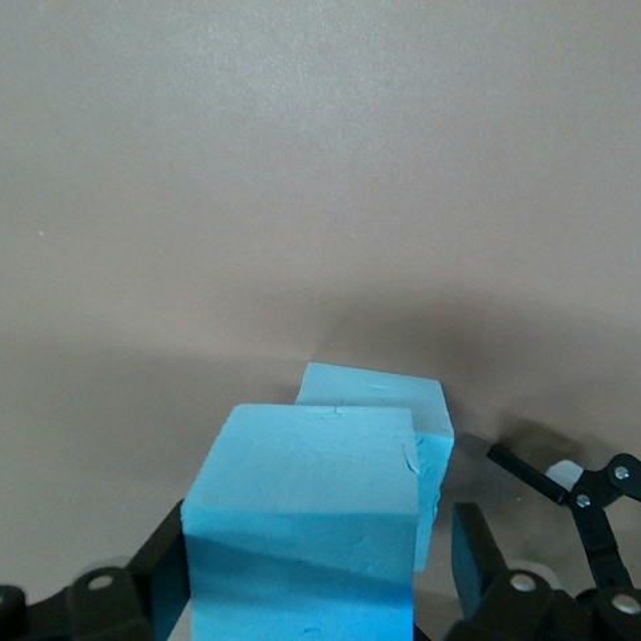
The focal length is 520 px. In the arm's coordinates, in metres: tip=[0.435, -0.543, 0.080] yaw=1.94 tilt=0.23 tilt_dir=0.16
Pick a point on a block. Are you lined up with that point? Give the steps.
Block: pixel (299, 506)
Where the gripper would land: (329, 522)
Offset right in the image: about -0.005 m
Offset up in the image: about 0.023 m
Image right, in the arm's axes = (cos(yaw), sin(yaw)) = (cos(1.94), sin(1.94)) = (-0.361, 0.933)
Image up, in the arm's axes = (-sin(yaw), cos(yaw)) = (-0.933, -0.361)
Move = offset right * image right + offset up * image up = -0.005 * (-0.361, 0.933) + 0.023 * (-0.933, -0.361) = (-0.020, -0.013) m
New position = tip + move = (0.435, -0.543) + (-0.020, -0.013) = (0.415, -0.556) m
Distance to move = sqrt((-0.020)^2 + (-0.013)^2) = 0.024 m
Lined up (within 0.02 m)? 0.024 >= 0.02, so no
